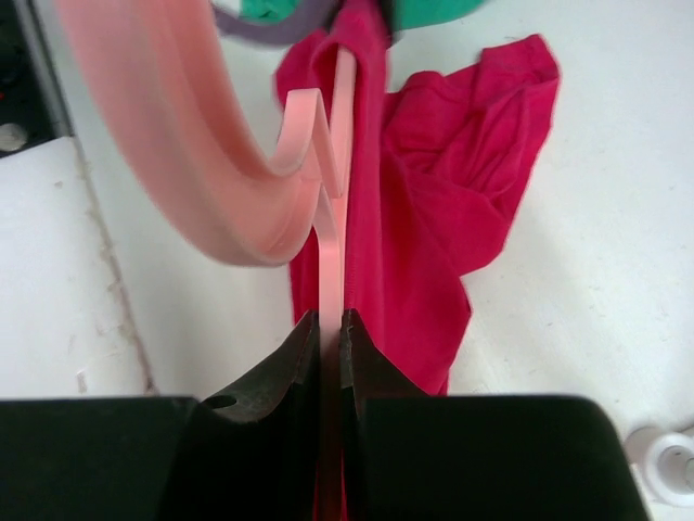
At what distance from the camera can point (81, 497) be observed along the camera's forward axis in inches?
1.20

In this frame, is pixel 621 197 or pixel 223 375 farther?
pixel 621 197

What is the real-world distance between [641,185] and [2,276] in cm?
62.1

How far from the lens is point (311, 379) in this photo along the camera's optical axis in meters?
0.094

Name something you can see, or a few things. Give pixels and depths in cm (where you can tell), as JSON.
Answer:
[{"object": "shirt", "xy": [434, 195], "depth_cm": 39.4}, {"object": "hook", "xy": [195, 163]}]

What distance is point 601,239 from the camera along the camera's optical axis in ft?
1.368

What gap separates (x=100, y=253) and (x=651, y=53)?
61.0cm

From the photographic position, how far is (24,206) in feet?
1.315

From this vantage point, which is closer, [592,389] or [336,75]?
[336,75]

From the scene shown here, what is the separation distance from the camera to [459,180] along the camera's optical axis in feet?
1.346

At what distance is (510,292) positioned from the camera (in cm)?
40.2

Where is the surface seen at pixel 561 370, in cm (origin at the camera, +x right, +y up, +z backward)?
(19.3, -9.7, -38.8)

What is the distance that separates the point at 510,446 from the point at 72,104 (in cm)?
52.2

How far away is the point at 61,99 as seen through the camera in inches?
16.80

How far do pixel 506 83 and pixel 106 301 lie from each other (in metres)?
0.441

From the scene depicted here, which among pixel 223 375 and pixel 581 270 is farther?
pixel 581 270

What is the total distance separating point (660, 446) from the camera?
1.148 feet

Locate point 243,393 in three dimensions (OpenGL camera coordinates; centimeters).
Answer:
(-2.0, -2.4, -8.0)
